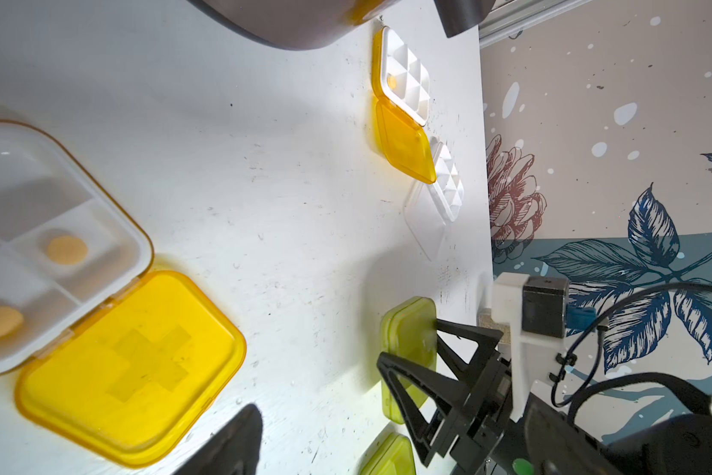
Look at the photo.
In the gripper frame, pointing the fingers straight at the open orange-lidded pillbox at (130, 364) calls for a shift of 12.6 cm left and 2.0 cm down.
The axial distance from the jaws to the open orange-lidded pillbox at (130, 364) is 3.9 cm.
